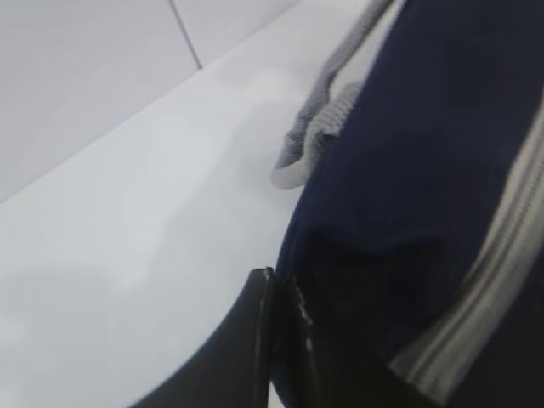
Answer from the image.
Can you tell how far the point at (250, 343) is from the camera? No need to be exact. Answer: 8 cm.
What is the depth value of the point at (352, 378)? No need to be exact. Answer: 7 cm.
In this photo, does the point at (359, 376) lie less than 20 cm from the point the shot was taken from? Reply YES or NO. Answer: YES.
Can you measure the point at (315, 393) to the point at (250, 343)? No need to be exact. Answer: 2 cm.
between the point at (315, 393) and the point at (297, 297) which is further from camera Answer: The point at (297, 297).
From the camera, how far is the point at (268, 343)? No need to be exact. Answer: 8 cm.
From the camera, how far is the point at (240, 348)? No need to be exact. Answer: 8 cm.
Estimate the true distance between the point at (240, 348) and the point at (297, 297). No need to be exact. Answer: 2 cm.
